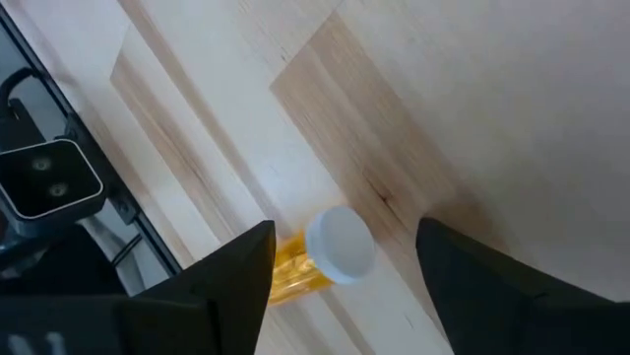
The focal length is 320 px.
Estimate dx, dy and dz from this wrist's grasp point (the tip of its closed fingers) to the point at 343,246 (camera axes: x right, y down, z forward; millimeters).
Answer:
(-3, 3, -9)

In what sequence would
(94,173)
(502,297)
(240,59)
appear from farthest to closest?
(94,173) > (240,59) > (502,297)

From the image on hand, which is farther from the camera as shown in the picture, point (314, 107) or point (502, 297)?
point (314, 107)

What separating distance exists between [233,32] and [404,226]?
9.0 cm

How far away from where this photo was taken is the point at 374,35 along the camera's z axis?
88 mm

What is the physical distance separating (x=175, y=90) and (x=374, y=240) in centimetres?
10.8

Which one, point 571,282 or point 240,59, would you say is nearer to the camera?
point 571,282

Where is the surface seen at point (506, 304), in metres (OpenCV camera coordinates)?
(0.038, 0.026, 0.064)

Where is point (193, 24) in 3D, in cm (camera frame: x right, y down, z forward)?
(-4.9, -6.0, 12.3)

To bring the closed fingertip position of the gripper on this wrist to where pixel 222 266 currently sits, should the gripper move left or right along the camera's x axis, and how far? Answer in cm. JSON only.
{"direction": "left", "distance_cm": 3.2}

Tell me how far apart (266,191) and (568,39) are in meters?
0.107

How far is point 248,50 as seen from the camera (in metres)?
0.113

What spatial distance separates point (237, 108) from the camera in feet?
0.413

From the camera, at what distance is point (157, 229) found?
200 mm

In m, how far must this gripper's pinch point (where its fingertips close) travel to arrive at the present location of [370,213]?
0.010

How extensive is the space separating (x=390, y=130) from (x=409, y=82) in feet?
0.049

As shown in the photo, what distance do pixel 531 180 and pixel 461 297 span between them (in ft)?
0.113

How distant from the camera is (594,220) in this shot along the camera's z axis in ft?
0.249

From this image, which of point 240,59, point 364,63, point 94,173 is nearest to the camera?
point 364,63

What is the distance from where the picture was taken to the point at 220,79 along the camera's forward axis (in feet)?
0.410

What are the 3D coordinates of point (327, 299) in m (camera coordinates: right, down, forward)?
(0.004, 0.052, 0.137)

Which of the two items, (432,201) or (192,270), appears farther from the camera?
(432,201)

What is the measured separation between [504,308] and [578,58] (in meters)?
0.055

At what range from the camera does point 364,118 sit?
0.098 metres

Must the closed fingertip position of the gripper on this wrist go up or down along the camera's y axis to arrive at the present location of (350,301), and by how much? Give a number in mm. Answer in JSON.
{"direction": "down", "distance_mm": 32}

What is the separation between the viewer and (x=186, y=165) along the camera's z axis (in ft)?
0.520

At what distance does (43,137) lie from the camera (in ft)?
0.643
